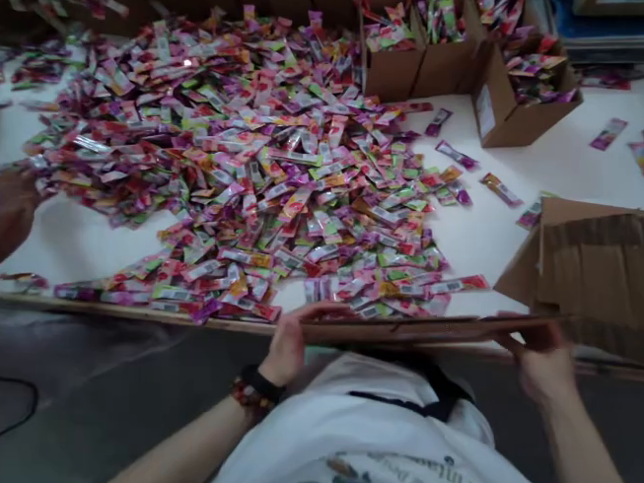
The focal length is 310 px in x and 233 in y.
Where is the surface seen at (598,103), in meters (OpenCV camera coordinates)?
(0.646, -0.421, 0.613)

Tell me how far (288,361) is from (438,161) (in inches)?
22.09

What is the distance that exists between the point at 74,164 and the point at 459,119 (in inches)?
33.41

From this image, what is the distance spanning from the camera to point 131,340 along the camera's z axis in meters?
0.883

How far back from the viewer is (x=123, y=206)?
0.721m

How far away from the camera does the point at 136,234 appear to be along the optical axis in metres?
0.749

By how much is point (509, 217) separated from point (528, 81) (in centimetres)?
34.7

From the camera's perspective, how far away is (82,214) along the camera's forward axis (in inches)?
29.94

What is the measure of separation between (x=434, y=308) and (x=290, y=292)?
281mm

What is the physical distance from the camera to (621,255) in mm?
401

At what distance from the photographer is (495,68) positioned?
1.602 ft

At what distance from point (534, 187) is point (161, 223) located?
2.723ft

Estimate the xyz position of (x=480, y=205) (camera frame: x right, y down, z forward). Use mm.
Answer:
(335, -101, 620)

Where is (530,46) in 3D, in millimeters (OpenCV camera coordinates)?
(389, -476, 471)

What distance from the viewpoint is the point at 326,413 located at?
33.0cm

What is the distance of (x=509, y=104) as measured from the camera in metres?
0.476

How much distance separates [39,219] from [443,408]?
0.958 metres

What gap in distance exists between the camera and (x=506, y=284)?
0.590m
